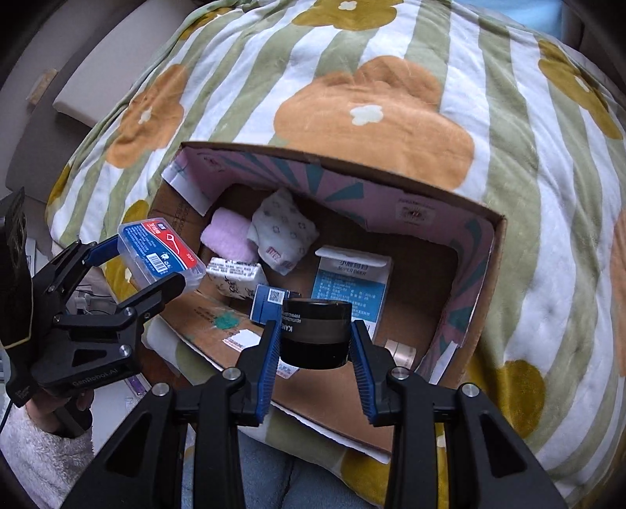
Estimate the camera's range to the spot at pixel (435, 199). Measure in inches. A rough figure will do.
about 5 in

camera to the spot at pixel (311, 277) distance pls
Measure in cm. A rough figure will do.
about 23 cm

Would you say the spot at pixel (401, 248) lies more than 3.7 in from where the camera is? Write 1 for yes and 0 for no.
1

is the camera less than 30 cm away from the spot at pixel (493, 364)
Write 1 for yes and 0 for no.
1

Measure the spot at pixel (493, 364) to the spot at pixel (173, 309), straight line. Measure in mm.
about 306 mm

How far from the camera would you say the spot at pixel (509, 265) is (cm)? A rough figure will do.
about 16 cm

